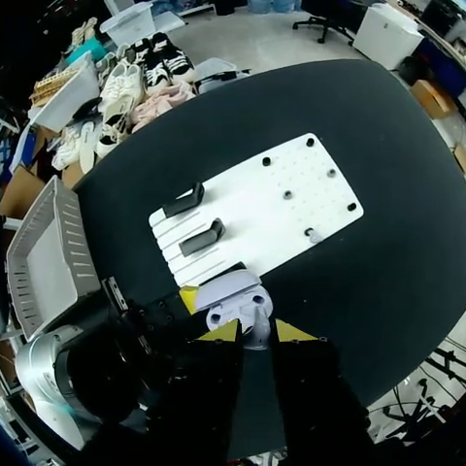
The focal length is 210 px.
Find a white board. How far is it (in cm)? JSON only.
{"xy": [267, 223], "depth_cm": 28.5}
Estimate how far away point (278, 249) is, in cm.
28.3
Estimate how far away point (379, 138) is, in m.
0.304
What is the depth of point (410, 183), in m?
0.298
